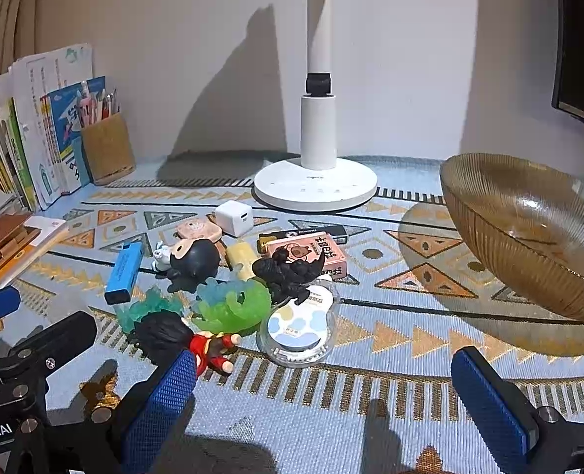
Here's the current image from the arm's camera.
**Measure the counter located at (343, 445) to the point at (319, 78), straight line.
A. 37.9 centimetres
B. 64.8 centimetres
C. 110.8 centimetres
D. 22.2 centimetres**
A. 37.9 centimetres

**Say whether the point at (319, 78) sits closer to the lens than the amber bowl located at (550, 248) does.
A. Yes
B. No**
B. No

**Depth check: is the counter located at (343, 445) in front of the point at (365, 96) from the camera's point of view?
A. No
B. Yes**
B. Yes

